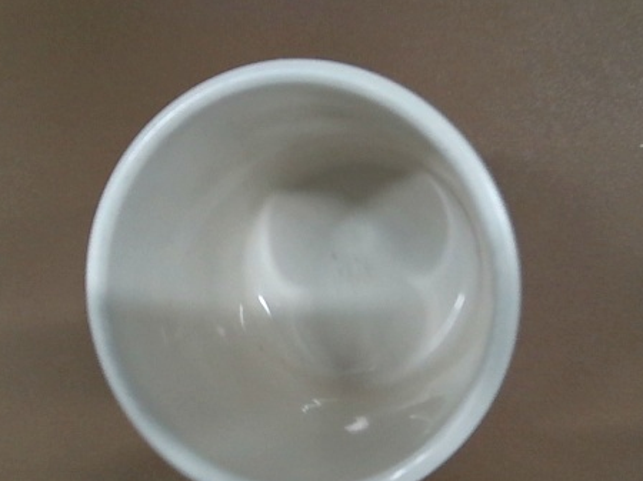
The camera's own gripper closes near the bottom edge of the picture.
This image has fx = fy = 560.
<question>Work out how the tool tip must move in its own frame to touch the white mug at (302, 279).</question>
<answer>left 0.1 centimetres, up 5.2 centimetres and forward 3.9 centimetres</answer>
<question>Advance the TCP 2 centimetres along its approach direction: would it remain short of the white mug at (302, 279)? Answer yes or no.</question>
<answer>yes</answer>
